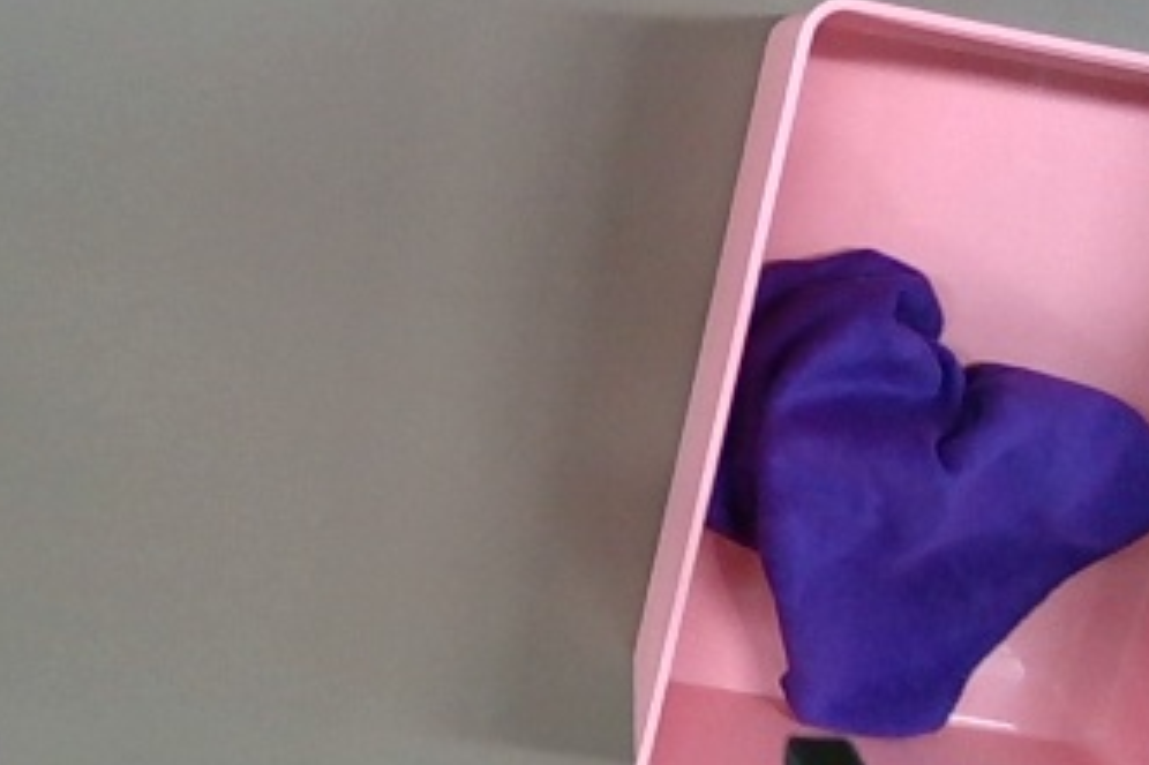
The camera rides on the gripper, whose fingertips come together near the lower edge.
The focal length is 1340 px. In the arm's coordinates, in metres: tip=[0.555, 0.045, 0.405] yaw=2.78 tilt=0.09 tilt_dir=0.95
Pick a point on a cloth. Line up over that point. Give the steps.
Cloth: at (915, 496)
Spot straight below the gripper: (477, 218)
Gap right in the picture ≈ 0.177 m
Gap up in the picture ≈ -0.108 m
Picture right, in the arm's axes = (cos(yaw), sin(yaw)) = (cos(2.78), sin(2.78)) = (-0.935, 0.354)
Picture up, in the arm's axes = (-sin(yaw), cos(yaw)) = (-0.354, -0.935)
Move = gap right × picture right + gap up × picture up = 0.177 × (-0.935, 0.354) + (-0.108) × (-0.354, -0.935) = (-0.127, 0.164) m
New position = tip + move = (0.555, 0.045) + (-0.127, 0.164) = (0.428, 0.209) m
Distance to move = √((-0.127)² + 0.164²) = 0.207 m
Lined up before moving (within 0.02 m)? 0.207 ≥ 0.02, so no
